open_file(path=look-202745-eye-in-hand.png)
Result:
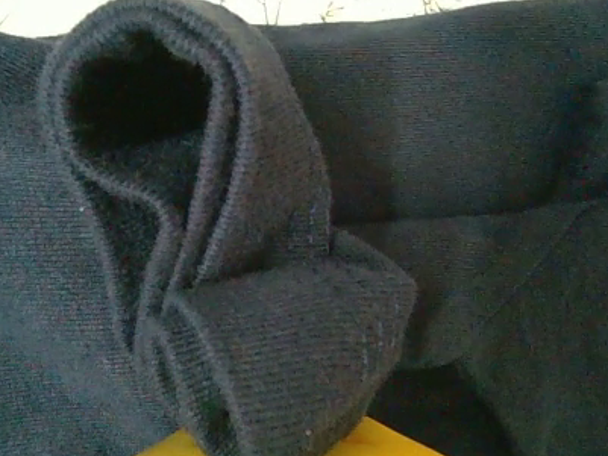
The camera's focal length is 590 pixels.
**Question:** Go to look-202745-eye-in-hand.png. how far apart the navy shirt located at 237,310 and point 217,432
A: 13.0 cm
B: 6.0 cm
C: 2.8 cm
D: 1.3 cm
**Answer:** D

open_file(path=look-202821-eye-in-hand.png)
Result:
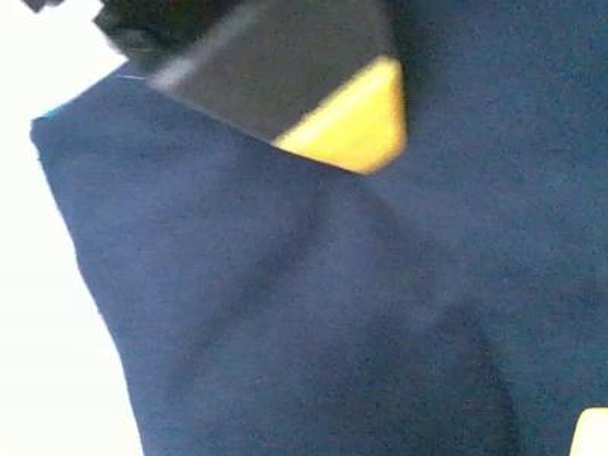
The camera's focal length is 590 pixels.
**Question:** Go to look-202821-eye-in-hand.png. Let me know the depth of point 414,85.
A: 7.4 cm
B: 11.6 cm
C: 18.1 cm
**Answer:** C

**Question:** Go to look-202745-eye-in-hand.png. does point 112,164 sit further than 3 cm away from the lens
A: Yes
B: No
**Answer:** A

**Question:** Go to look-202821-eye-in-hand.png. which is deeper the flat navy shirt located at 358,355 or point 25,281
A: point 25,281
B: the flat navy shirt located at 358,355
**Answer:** A

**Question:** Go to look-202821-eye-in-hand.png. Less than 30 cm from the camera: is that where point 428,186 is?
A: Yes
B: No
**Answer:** A

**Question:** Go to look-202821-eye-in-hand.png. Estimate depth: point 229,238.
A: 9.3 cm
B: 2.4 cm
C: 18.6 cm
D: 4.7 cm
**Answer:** C

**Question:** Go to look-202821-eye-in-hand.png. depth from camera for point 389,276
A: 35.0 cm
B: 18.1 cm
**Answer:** B

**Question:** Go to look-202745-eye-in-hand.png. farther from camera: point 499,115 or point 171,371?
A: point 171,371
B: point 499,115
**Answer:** B

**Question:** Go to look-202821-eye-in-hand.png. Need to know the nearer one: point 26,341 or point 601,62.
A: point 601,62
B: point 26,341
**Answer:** A

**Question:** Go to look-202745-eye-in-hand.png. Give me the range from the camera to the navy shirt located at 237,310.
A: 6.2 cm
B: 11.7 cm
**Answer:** A

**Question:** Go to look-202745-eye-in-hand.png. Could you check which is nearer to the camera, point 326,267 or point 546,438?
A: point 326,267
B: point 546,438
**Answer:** A

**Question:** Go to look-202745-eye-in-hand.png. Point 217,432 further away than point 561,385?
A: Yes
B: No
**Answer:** B

